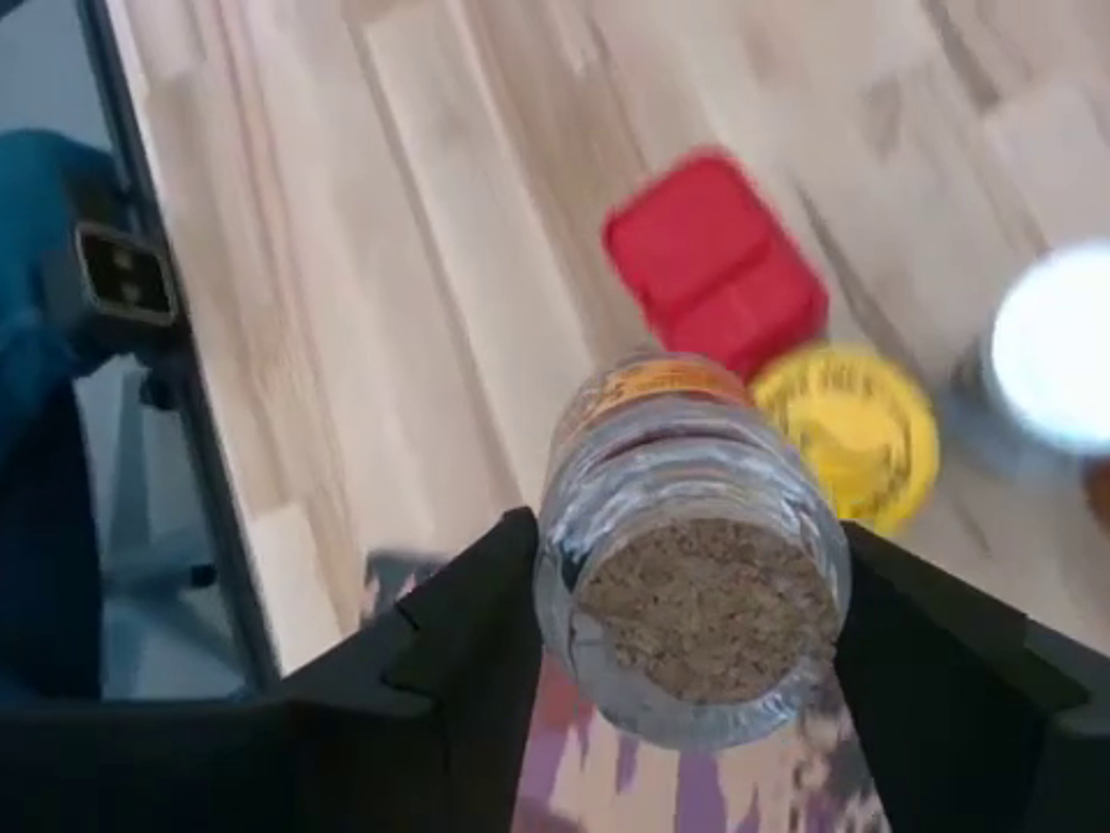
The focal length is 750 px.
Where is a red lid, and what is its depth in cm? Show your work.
Pixel: (724, 288)
Edge pixels: (649, 319), (781, 226)
Apparent size = √((781 − 649)² + (319 − 226)²) = 161 px
True size ≈ 4.6 cm
Distance = focal length × true size ÷ apparent size = 750 × 4.6 ÷ 161 = 21.4 cm
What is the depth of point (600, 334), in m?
0.313
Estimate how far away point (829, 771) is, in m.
0.264
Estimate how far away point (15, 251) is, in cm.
53.9
